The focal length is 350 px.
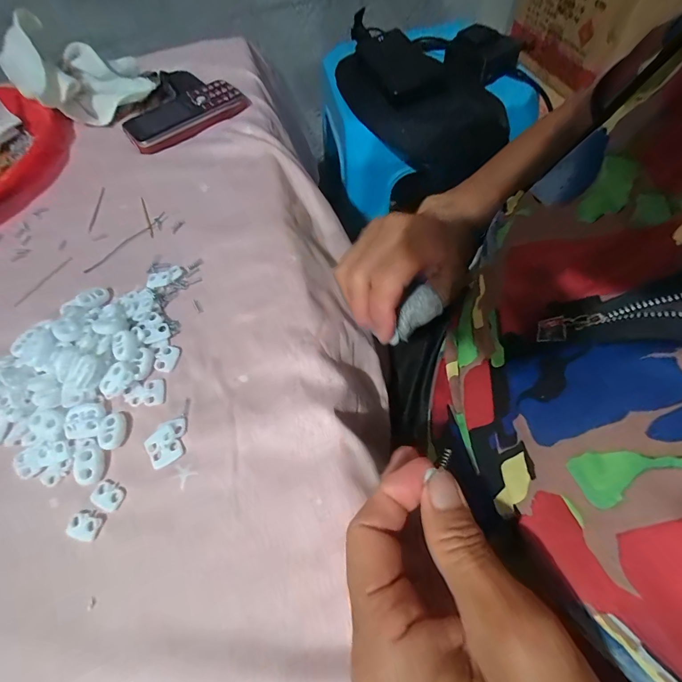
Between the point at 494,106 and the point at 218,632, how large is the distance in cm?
58.1

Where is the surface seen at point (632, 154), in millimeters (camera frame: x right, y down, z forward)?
(151, -96, 183)

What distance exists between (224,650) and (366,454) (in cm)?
11.1

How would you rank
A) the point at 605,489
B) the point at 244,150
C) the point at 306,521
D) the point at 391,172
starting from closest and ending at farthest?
the point at 605,489 → the point at 306,521 → the point at 244,150 → the point at 391,172

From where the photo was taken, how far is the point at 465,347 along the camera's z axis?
230 millimetres

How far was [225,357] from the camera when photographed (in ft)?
0.79

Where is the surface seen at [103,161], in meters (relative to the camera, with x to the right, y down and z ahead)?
(-0.238, -0.180, 0.353)

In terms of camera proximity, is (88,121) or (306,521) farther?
(88,121)

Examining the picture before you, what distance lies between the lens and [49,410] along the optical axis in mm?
221

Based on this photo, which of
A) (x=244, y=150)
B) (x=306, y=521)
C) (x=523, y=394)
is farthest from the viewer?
(x=244, y=150)

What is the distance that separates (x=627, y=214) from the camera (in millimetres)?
175

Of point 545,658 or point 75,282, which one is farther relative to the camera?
point 75,282

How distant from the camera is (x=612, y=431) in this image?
12.5 cm

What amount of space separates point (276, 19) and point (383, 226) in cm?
64.9

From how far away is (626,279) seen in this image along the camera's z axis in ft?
0.53

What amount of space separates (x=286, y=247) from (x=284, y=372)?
11.3cm

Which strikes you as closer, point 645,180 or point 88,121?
point 645,180

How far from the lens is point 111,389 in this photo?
22.3cm

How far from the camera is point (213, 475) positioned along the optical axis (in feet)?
0.66

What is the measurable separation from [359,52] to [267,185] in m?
0.38

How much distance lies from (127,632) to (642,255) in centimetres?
29.6

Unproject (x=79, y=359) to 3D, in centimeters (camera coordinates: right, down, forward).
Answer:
(-16.3, 1.1, 22.0)

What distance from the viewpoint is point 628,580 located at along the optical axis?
0.12 m
